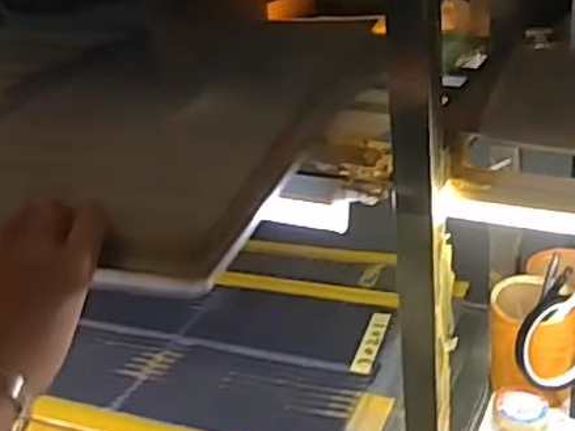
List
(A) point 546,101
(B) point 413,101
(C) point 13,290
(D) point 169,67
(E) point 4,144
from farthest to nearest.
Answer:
(D) point 169,67 → (E) point 4,144 → (A) point 546,101 → (B) point 413,101 → (C) point 13,290

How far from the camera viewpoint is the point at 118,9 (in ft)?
5.503

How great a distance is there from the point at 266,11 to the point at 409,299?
2049 mm

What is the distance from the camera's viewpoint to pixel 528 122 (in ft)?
1.782

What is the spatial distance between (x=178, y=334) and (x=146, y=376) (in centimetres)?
8.3

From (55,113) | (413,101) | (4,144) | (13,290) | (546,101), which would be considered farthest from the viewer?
(55,113)

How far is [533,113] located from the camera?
1.808 feet

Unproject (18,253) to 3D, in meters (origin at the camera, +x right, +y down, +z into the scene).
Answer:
(-0.137, 0.019, 0.404)

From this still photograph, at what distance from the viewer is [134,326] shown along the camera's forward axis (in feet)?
3.063

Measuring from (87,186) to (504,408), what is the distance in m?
0.441

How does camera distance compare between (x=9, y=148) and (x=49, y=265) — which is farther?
(x=9, y=148)

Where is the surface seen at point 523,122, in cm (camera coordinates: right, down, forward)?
(17.5, -6.9, 54.4)

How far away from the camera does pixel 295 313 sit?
3.076 ft

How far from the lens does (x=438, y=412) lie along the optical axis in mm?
617

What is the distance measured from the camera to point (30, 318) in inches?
15.67

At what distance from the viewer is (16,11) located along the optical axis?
4.958 ft

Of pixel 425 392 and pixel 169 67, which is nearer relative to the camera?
pixel 425 392

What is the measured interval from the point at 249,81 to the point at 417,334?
6.937 ft

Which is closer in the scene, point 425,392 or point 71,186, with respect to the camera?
point 425,392

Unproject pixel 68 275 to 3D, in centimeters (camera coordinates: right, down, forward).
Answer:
(-11.4, 3.1, 41.0)

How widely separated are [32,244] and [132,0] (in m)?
1.412

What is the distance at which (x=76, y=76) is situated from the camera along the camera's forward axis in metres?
0.804

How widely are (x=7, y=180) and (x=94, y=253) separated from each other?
0.290 m
